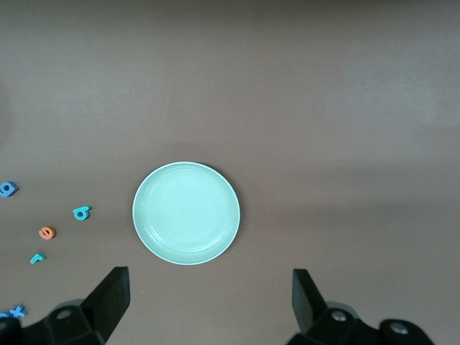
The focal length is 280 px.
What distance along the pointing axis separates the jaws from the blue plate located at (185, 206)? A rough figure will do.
36cm.
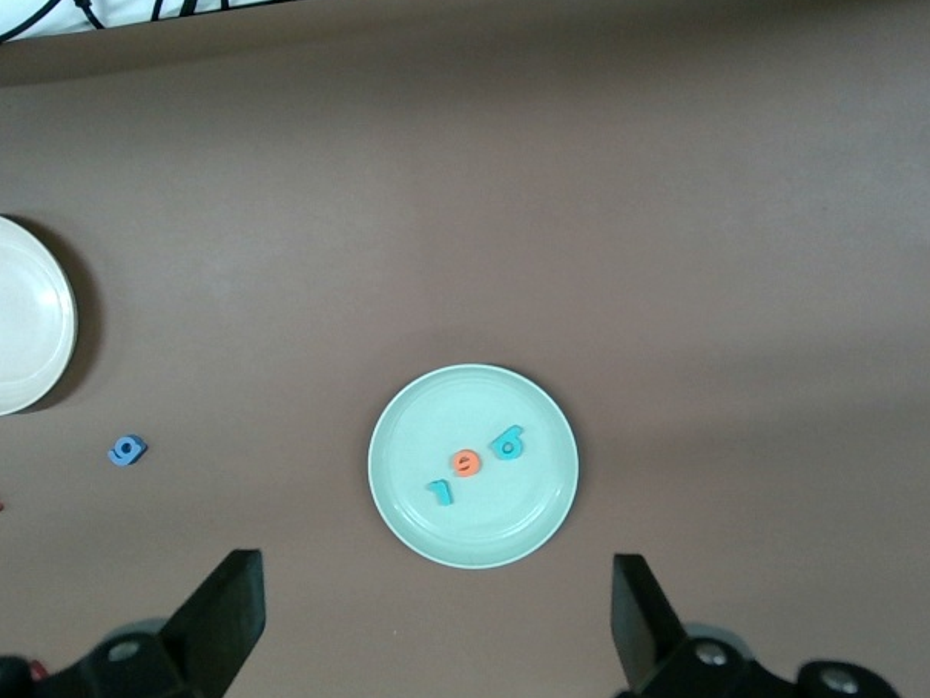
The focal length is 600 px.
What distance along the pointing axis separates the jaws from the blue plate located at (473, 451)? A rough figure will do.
41cm.
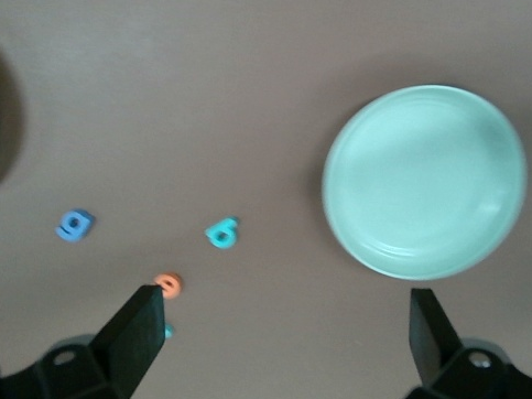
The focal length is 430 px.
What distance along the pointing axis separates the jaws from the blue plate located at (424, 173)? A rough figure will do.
27cm.
